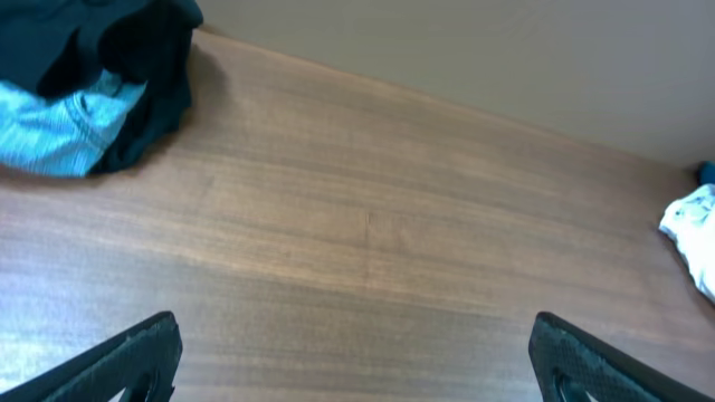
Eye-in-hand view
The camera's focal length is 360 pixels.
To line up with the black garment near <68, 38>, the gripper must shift left.
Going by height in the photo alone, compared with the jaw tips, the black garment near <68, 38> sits higher.
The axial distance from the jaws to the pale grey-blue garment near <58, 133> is 21.1cm.
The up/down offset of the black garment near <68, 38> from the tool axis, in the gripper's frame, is 6.3cm up.
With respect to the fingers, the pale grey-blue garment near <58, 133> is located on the left.
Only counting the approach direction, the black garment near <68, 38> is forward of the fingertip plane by 24.3cm.
